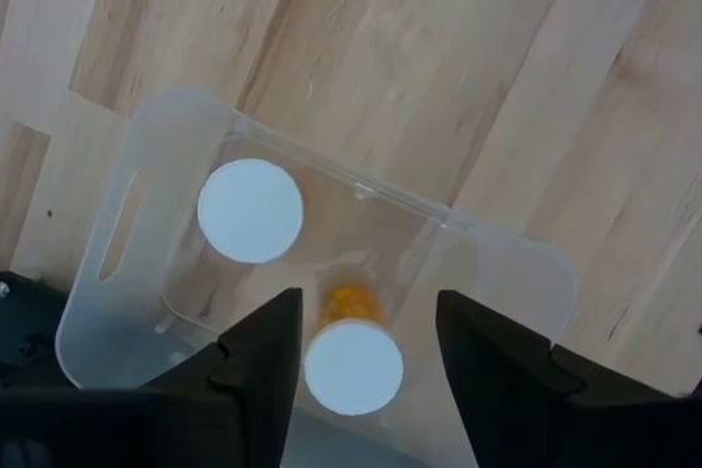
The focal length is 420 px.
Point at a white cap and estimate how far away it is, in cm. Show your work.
Position in the image: (352, 364)
Endpoints: (309, 389), (396, 346)
Size in the image = √((396 − 309)² + (389 − 346)²) = 97 px
Actual size ≈ 4.2 cm
Distance = focal length × actual size ÷ size in the image = 420 × 4.2 ÷ 97 = 18.2 cm
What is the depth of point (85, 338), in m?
0.192
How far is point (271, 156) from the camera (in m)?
0.245
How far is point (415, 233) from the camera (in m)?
0.253
